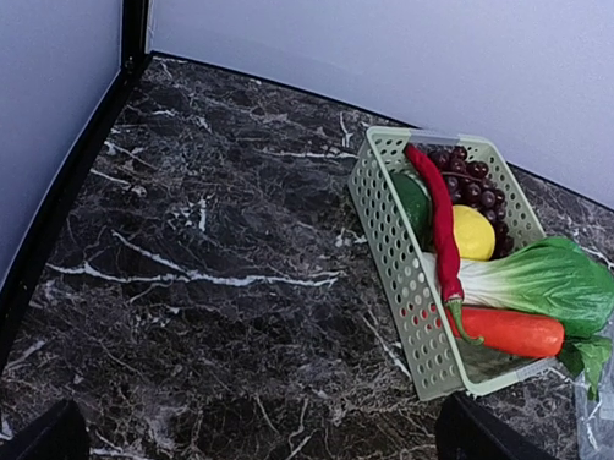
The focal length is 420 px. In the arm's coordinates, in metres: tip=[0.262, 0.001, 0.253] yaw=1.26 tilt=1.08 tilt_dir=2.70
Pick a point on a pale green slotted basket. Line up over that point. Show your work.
Pale green slotted basket: at (444, 363)
Where the gripper would land: (185, 458)
Error right in the image ≈ 0.204 m
Error up in the image ≈ 0.067 m
Image right, in the arm's axes = (cos(yaw), sin(yaw)) = (cos(1.26), sin(1.26)) = (0.306, 0.952)
Image up, in the arm's axes = (-sin(yaw), cos(yaw)) = (-0.952, 0.306)
Move = error right * image right + error up * image up = 0.204 * (0.306, 0.952) + 0.067 * (-0.952, 0.306) = (-0.001, 0.215) m
Target = tip + move = (0.262, 0.001) + (-0.001, 0.215) = (0.261, 0.216) m
Distance to move = sqrt((-0.001)^2 + 0.215^2) = 0.215 m
Lined up before the move (within 0.02 m)? 0.215 >= 0.02, so no
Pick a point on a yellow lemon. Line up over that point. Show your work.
Yellow lemon: at (475, 233)
Where the gripper would land: (185, 458)
Error right in the image ≈ 0.275 m
Error up in the image ≈ 0.202 m
Image right, in the arm's axes = (cos(yaw), sin(yaw)) = (cos(1.26), sin(1.26)) = (0.306, 0.952)
Image up, in the arm's axes = (-sin(yaw), cos(yaw)) = (-0.952, 0.306)
Move = error right * image right + error up * image up = 0.275 * (0.306, 0.952) + 0.202 * (-0.952, 0.306) = (-0.108, 0.324) m
Target = tip + move = (0.262, 0.001) + (-0.108, 0.324) = (0.154, 0.325) m
Distance to move = sqrt((-0.108)^2 + 0.324^2) = 0.342 m
Lined up before the move (within 0.02 m)? 0.342 >= 0.02, so no
